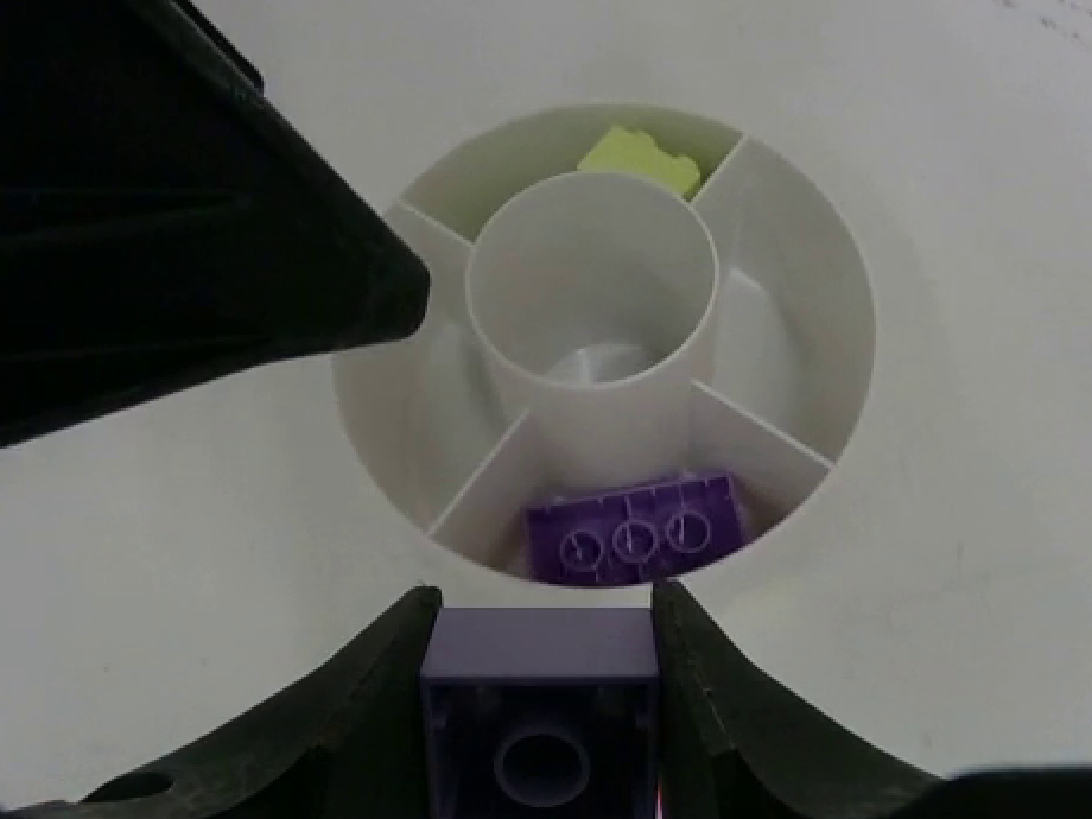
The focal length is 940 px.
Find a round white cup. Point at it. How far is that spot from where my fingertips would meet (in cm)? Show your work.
Where the fingertips would meet: pixel (548, 605), depth ≈ 14.9 cm
Round white cup: pixel (594, 269), depth ≈ 27.3 cm
Ahead = object depth − fingertip depth = 27.3 − 14.9 = 12.4 cm
Right of the fingertips ≈ 0.9 cm
Down from the fingertips ≈ -8.1 cm
Straight-line distance = √(ahead² + right² + down²) = √(12.4² + 0.9² + (-8.1)²) = 14.8 cm
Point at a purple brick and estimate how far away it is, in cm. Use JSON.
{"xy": [542, 701], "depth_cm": 12.4}
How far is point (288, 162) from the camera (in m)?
0.12
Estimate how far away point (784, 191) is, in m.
0.27
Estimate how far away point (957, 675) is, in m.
0.30
